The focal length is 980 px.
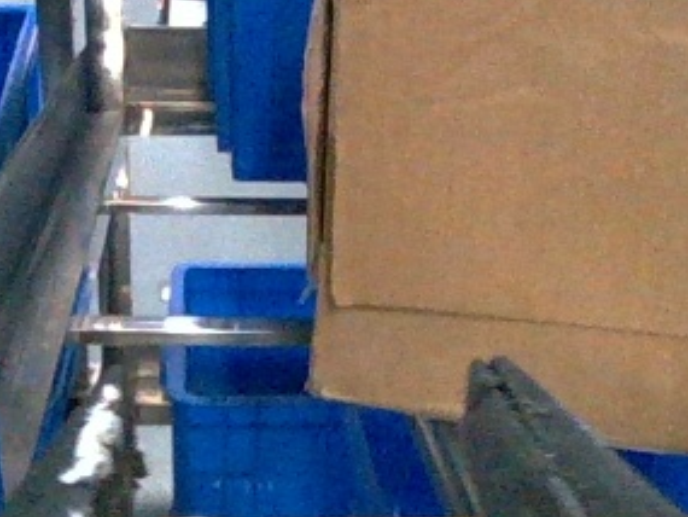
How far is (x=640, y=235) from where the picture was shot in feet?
1.141

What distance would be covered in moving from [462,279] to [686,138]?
0.290 ft

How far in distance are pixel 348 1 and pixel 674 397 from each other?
0.185 meters

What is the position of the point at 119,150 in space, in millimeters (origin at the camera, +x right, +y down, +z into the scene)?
(-194, -92, 819)

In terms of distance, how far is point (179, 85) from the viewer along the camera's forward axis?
0.912m

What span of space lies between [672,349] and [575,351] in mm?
33

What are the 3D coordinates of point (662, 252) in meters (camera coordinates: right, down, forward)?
(0.107, -0.003, 0.349)

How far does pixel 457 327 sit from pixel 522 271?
3.3cm

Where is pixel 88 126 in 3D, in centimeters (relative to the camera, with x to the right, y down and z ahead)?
(-21.7, -11.1, 80.1)

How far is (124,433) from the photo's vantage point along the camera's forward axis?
91 millimetres

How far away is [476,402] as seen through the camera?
0.104 m

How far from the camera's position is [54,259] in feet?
1.848

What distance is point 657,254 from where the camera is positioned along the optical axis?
1.149 feet

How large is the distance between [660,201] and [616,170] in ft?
0.060

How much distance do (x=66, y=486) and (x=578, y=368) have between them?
1.029 feet

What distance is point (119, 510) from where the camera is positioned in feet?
0.285

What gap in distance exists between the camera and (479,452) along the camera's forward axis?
102mm

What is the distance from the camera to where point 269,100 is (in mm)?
710
